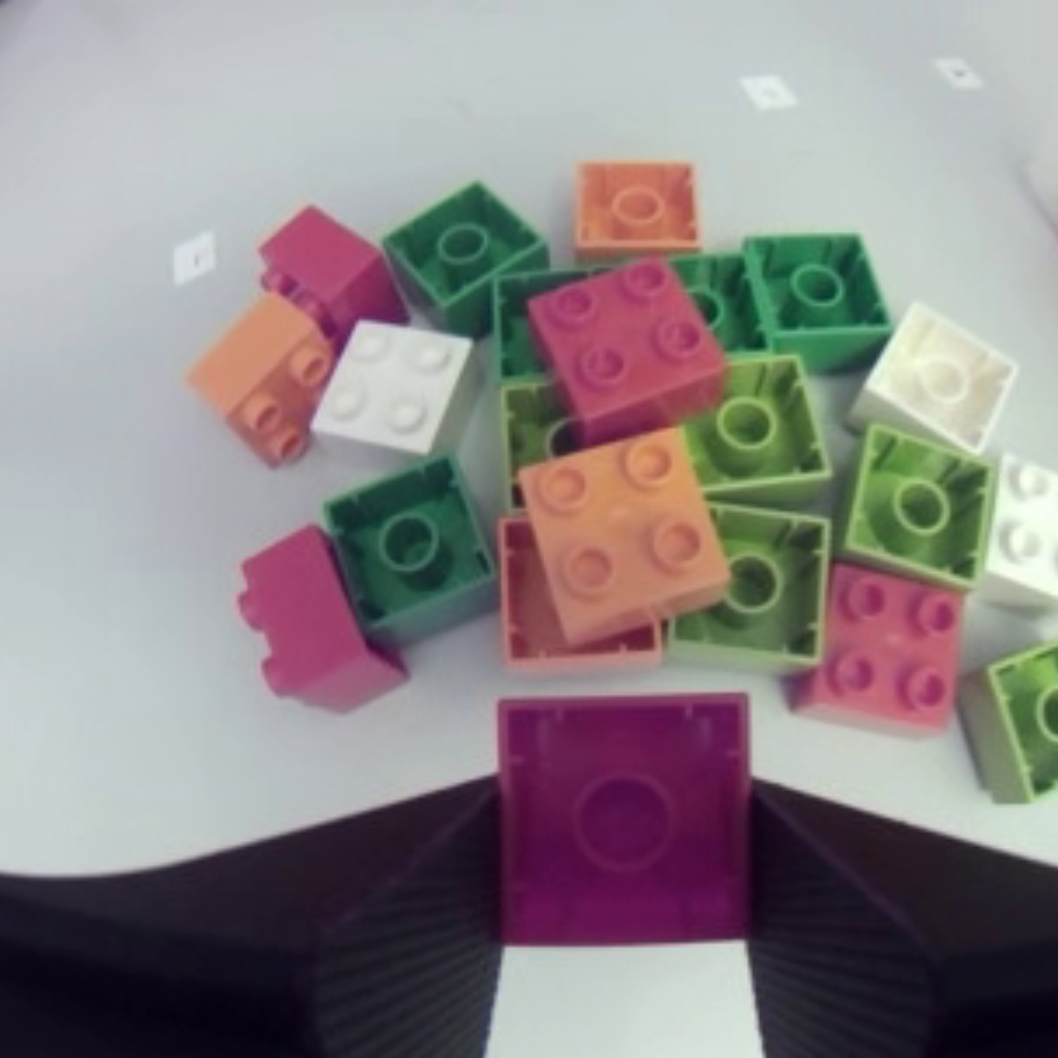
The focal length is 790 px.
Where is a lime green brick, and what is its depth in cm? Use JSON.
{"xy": [1042, 718], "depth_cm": 15.4}
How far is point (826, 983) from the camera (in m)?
0.062
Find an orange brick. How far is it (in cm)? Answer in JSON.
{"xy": [617, 509], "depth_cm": 14.2}
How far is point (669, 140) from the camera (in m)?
0.222
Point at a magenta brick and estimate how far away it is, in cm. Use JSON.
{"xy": [624, 781], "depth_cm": 9.3}
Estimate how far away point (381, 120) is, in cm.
22.6
